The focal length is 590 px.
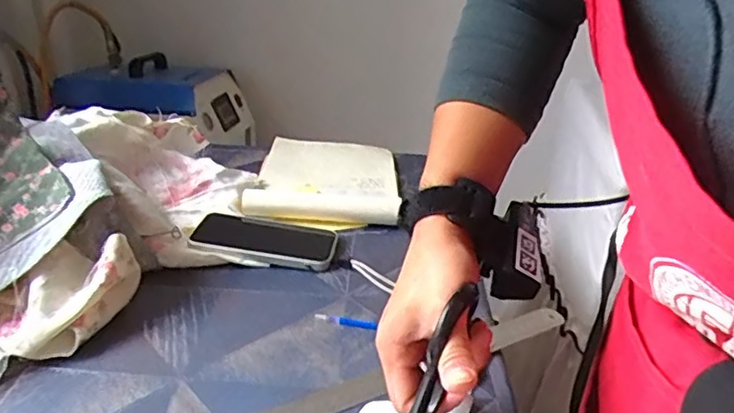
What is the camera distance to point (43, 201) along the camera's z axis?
538 mm

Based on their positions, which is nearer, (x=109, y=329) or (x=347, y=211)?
(x=109, y=329)

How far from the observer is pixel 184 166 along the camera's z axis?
0.731 m

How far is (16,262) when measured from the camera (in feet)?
1.633

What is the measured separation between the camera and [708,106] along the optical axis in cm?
19.0

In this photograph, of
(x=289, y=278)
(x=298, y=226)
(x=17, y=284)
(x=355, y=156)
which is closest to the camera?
(x=17, y=284)

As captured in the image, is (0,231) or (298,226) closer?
(0,231)

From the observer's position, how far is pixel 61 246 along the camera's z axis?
0.511m

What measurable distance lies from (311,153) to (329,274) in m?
0.319

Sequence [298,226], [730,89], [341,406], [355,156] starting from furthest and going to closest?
[355,156] → [298,226] → [341,406] → [730,89]

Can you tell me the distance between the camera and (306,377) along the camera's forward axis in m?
0.471

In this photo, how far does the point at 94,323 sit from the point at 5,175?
0.194m

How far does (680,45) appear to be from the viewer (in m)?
0.202

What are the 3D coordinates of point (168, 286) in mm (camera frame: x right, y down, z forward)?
(-196, 79, 579)

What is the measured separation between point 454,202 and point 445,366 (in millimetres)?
108

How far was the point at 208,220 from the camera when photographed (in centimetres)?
66.3

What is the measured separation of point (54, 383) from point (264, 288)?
0.642 ft

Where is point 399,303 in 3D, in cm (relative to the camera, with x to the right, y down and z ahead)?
(2.0, 6.1, 37.3)

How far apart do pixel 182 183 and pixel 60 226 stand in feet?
0.689

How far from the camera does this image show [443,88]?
431mm

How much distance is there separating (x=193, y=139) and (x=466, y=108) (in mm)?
452

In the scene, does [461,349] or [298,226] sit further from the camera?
[298,226]

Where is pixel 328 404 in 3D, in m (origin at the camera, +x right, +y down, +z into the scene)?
(-0.029, 0.149, 0.441)
